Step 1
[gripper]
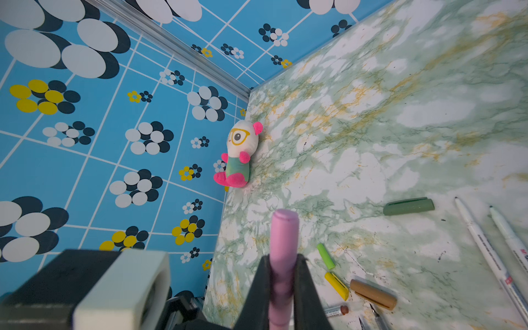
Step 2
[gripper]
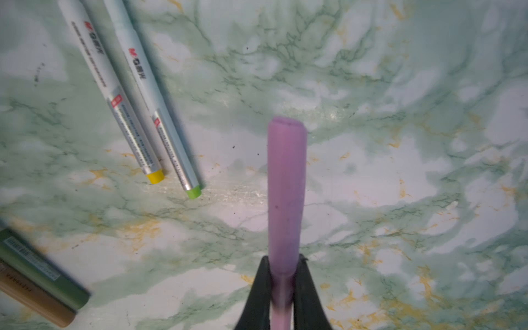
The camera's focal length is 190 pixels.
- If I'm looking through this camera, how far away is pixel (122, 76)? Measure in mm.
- 111 millimetres.
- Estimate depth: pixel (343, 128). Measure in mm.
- 132 millimetres.
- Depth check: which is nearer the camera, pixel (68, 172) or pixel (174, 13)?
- Pixel (174, 13).
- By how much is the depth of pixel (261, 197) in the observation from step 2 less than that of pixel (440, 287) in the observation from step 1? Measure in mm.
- 64 millimetres.
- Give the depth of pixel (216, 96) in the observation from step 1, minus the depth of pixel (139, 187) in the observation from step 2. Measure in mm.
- 576 millimetres.
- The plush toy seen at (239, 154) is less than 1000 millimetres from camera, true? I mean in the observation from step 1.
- Yes.
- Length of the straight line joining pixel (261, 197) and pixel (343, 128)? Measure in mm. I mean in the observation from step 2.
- 77 millimetres.
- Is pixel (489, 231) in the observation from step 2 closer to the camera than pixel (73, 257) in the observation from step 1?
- No.
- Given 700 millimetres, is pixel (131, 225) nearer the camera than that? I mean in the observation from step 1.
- Yes.
